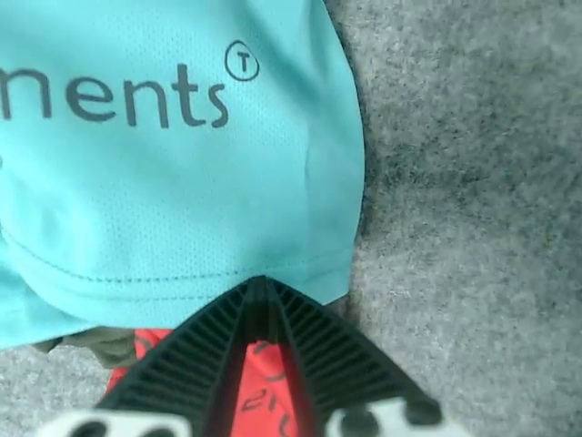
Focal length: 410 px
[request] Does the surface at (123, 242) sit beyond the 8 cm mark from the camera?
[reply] yes
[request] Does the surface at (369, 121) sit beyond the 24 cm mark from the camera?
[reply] no
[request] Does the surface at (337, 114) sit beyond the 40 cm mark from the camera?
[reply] no
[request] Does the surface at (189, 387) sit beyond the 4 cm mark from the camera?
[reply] yes
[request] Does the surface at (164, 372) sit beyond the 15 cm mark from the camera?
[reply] no
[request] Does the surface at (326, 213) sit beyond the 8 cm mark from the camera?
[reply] yes
